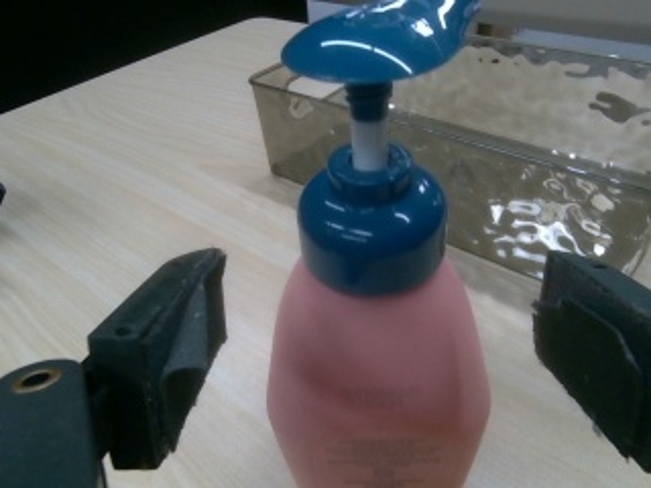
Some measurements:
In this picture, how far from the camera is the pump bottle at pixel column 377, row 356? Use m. 0.111 m.
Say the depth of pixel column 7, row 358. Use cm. 24.4 cm.
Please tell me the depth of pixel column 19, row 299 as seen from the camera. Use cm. 27.8 cm.
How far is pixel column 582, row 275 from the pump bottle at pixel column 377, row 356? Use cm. 5.1 cm.
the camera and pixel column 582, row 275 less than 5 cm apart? No.
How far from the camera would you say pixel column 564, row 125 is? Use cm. 33.3 cm.
